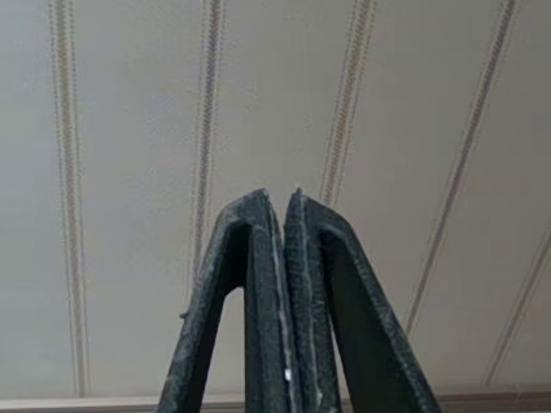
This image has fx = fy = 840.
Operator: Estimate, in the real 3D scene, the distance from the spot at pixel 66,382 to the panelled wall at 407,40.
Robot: roughly 52.1 centimeters
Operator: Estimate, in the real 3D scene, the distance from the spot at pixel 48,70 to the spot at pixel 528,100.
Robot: roughly 40.5 centimeters
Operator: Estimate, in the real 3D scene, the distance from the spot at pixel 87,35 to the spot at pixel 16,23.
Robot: roughly 5.6 centimeters
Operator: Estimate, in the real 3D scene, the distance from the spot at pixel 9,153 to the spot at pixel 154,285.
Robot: roughly 20.3 centimeters
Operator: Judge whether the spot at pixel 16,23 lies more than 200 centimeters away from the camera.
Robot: no
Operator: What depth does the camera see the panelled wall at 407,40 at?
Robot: It's about 69.2 centimeters away.
